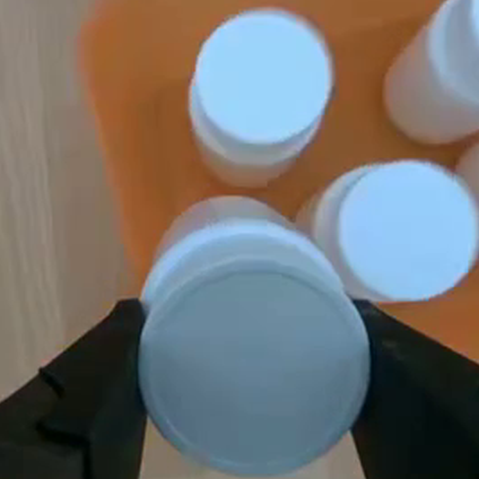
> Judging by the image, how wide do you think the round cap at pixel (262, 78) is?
3.8cm.
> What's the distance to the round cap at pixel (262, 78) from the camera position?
15.8cm.
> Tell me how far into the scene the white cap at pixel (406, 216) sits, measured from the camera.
15.2cm.
